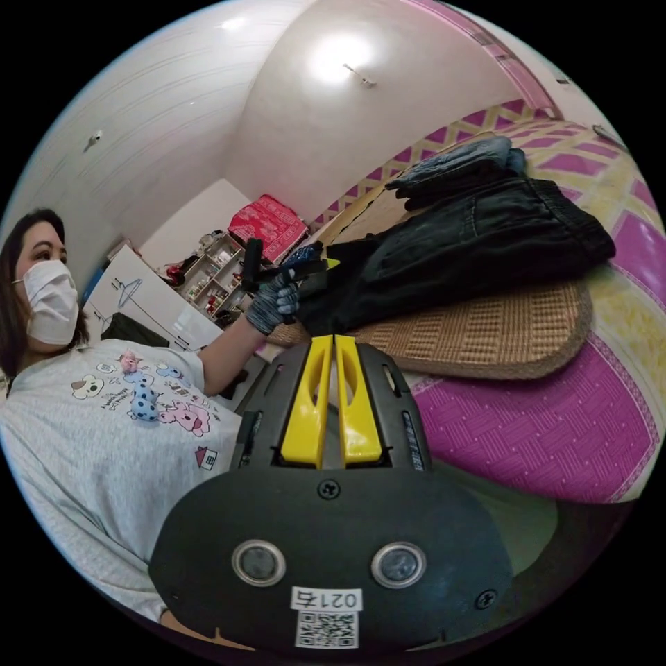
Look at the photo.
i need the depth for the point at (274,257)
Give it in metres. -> approx. 3.086 metres
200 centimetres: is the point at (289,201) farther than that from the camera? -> yes
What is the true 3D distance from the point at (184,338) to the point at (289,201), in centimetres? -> approx. 282.7 centimetres
